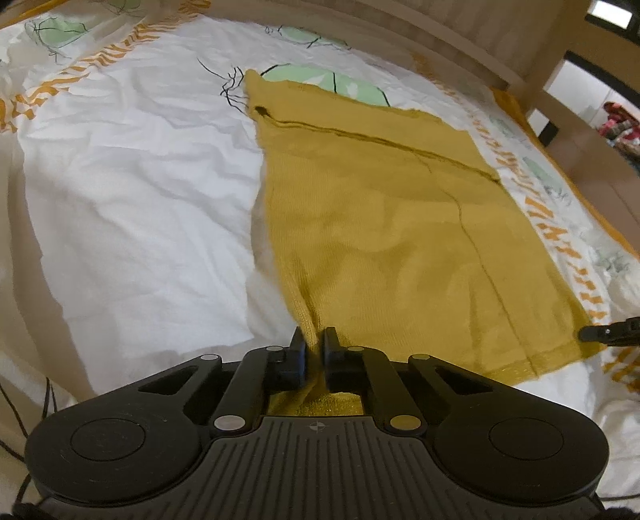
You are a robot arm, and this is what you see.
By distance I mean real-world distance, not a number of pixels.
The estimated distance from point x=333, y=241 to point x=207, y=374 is 14.0 centimeters.
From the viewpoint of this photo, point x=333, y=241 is 20.4 centimeters away.
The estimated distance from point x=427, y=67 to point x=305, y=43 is 52.3 centimeters.
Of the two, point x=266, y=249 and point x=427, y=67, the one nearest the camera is point x=266, y=249.
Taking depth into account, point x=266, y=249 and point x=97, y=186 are 14.2 centimeters apart.
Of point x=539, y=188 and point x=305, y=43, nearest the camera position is point x=539, y=188.
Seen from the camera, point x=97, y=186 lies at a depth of 17.2 centimeters.
